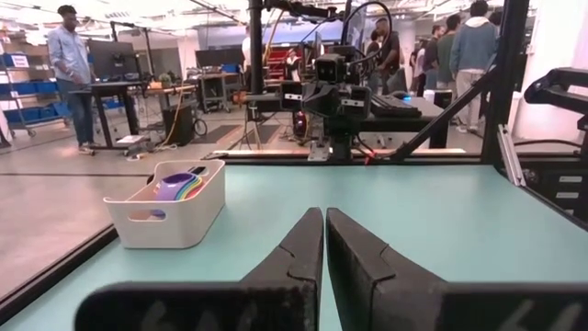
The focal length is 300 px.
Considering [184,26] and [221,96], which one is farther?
[221,96]

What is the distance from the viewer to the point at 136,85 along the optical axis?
4.472 metres

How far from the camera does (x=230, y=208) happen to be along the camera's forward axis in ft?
1.923

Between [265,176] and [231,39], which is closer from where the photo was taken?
[265,176]

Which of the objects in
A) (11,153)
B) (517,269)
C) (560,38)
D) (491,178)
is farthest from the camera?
(11,153)

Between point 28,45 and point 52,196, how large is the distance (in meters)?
3.227

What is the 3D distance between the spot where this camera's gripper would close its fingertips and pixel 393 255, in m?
0.042

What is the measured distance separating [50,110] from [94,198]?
10.723 feet

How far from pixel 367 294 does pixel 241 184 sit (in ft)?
2.152

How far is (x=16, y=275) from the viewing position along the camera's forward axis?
1813mm

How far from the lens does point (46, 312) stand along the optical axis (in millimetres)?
350

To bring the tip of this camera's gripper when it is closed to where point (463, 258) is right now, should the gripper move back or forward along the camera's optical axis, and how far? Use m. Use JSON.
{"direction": "forward", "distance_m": 0.293}

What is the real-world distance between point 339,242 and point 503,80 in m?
0.785

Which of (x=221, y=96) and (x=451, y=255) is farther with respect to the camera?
(x=221, y=96)

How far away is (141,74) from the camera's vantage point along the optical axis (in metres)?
4.731

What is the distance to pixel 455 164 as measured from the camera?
0.764 m

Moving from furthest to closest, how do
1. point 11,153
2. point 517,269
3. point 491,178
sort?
point 11,153 > point 491,178 > point 517,269

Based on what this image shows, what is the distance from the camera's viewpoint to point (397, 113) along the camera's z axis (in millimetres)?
1130

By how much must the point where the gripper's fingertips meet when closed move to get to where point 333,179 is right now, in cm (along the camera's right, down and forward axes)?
(7.5, 0.7, 59.1)

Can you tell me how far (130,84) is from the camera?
4395 mm

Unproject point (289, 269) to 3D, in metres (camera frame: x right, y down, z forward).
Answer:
(-0.001, 0.021, 0.062)

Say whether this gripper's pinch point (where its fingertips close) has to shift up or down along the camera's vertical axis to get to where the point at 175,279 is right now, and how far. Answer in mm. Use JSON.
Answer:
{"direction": "down", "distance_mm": 127}

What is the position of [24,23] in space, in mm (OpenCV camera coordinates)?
(-4183, -2230, 4537)

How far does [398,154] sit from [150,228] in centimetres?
60.7

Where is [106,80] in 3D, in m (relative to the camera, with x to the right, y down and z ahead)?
(-2.783, -1.289, 4.304)

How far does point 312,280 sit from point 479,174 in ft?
2.509

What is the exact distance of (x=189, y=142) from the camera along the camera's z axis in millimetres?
4906
